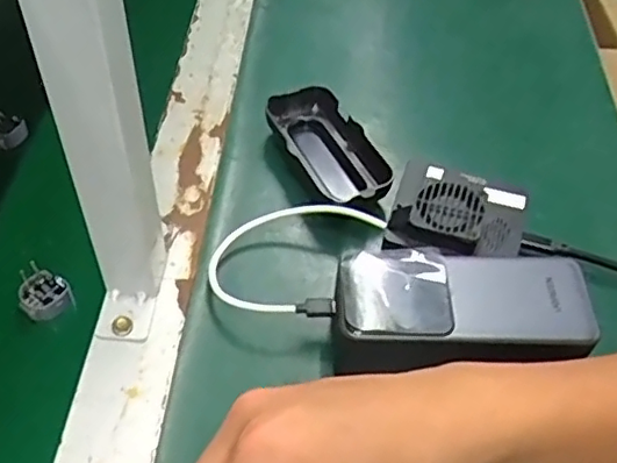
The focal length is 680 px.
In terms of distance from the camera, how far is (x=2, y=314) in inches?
15.71

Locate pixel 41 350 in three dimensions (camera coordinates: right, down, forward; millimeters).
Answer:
(-162, 72, 407)

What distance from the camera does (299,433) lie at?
24.7 cm

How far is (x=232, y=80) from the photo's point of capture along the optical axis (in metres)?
0.520

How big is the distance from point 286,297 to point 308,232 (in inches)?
2.46

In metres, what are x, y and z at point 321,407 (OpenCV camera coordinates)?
(0.005, 0.067, 0.259)

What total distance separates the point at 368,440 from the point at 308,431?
0.079 ft

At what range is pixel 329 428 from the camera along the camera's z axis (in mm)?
252

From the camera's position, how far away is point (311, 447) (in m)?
0.246

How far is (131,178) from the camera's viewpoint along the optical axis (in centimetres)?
32.3

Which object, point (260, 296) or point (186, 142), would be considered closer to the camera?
point (260, 296)

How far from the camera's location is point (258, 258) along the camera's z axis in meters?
0.419

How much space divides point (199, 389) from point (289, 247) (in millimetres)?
109

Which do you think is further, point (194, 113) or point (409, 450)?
point (194, 113)

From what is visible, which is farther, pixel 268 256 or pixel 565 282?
pixel 268 256

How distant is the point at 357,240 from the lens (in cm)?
43.1

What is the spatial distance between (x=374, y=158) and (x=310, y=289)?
0.350 ft

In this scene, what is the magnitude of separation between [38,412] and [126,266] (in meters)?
0.107

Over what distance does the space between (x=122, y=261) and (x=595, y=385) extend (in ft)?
0.801

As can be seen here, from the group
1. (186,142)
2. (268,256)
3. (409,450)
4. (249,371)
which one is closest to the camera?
(409,450)

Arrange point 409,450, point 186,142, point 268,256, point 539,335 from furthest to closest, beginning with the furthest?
point 186,142, point 268,256, point 539,335, point 409,450

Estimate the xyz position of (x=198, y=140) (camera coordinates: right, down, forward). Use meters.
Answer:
(-0.078, -0.065, 0.480)

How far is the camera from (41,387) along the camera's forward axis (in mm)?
404
